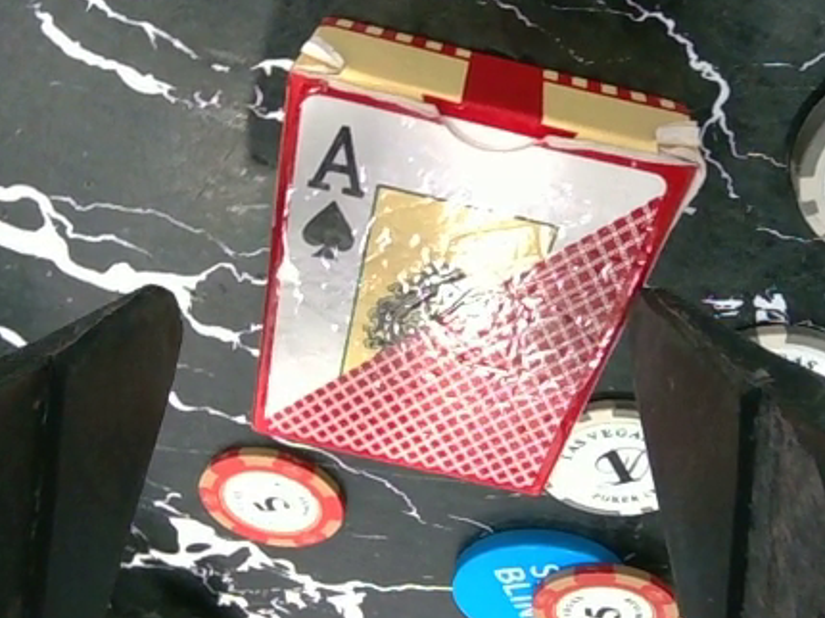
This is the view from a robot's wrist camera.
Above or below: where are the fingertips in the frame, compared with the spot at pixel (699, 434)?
above
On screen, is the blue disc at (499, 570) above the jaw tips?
no
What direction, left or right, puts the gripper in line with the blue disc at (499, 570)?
right
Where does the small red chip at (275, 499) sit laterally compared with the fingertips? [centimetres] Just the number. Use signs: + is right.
-3.7
